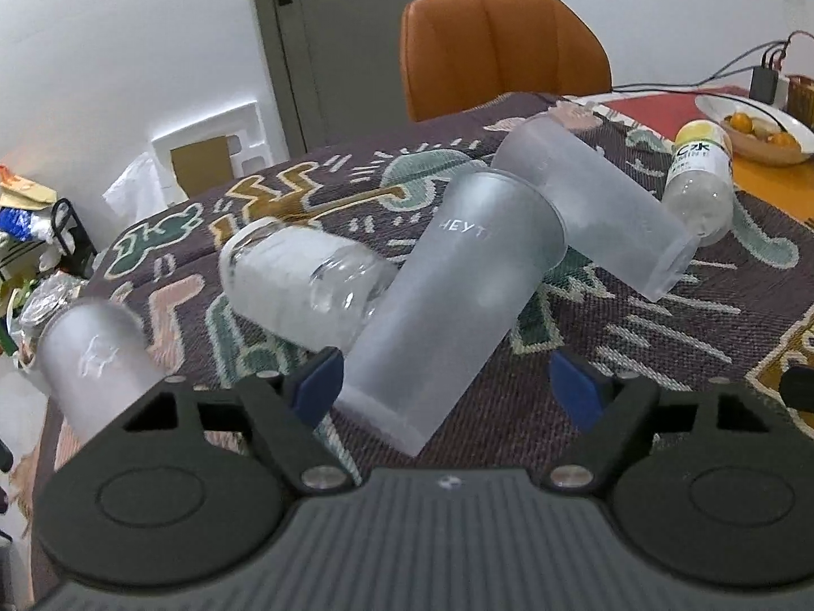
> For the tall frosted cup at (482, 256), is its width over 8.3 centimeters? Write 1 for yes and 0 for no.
0
